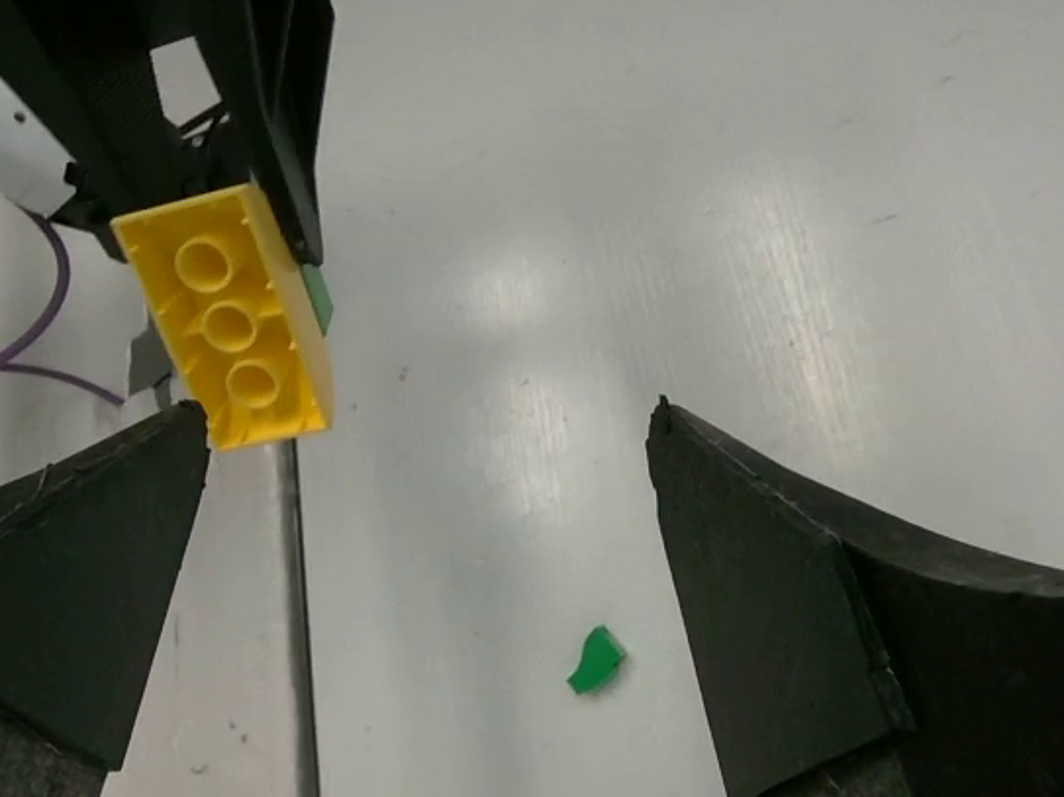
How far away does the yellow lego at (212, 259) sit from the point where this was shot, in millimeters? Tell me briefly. The range from the camera to the yellow lego at (212, 259) is 177 millimeters.
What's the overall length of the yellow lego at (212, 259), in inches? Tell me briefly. The actual length of the yellow lego at (212, 259) is close to 2.5 inches.
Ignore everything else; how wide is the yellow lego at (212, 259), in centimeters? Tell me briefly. For the yellow lego at (212, 259), the width is 3.6 centimeters.
